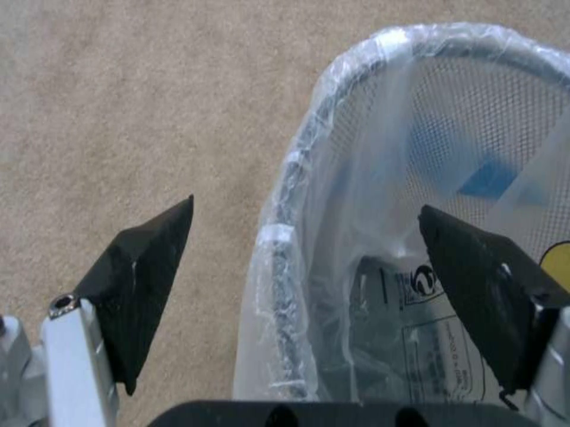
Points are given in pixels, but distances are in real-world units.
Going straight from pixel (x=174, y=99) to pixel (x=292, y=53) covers 8.7 inches.
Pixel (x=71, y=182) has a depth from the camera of 17.3 inches.
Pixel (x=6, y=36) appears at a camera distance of 21.2 inches.
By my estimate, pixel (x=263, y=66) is 20.6 inches from the camera.
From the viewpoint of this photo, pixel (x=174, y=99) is 19.6 inches away.
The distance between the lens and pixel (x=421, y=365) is 13.3 inches.
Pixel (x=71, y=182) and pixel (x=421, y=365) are 21.0 inches apart.
